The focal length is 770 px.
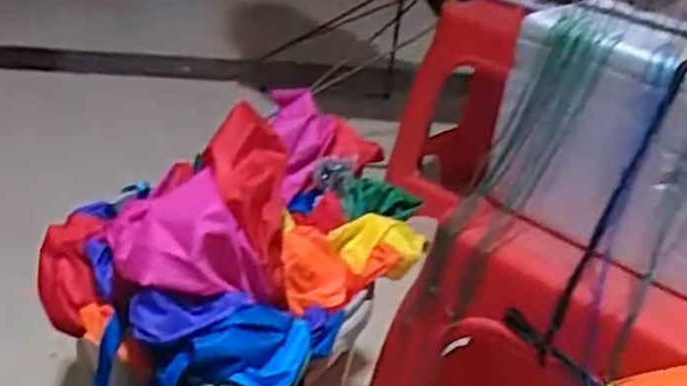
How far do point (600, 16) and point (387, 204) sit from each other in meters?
0.40

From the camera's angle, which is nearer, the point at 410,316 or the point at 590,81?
the point at 590,81

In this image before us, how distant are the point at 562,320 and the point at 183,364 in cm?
34.1

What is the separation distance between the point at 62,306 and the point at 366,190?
393mm

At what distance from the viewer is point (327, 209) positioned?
0.90 metres

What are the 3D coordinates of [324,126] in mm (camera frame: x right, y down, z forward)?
(-24, -84, 975)

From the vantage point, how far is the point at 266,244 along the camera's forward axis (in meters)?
0.75

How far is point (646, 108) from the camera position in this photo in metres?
0.64

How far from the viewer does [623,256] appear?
26.03 inches

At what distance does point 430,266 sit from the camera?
0.74 m

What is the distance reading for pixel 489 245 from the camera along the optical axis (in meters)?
0.72

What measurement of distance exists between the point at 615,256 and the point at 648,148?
0.10 metres

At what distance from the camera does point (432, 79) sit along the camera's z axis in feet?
5.17

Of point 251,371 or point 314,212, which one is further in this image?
point 314,212

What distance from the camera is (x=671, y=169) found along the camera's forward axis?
63.3 cm

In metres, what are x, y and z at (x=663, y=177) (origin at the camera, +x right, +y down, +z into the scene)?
(0.262, -0.013, 0.640)

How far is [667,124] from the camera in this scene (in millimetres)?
628

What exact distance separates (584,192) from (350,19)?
157.8cm

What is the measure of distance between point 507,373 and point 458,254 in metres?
0.42

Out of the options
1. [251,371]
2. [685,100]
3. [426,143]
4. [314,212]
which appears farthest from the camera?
[426,143]

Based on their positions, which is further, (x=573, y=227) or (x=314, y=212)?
(x=314, y=212)

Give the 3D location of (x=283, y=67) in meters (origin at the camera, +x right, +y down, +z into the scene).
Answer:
(-0.188, -0.393, 2.421)

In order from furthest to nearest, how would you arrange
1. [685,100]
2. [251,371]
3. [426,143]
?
[426,143]
[251,371]
[685,100]
